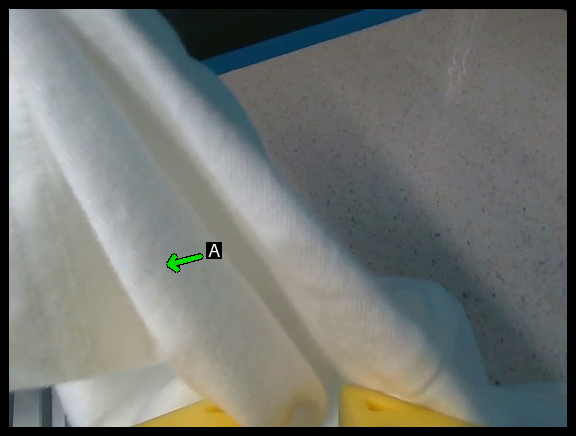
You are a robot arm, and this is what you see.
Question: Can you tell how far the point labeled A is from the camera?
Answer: 0.06 meters

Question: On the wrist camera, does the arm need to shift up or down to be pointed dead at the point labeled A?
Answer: up

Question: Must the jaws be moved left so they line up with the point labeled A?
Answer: yes

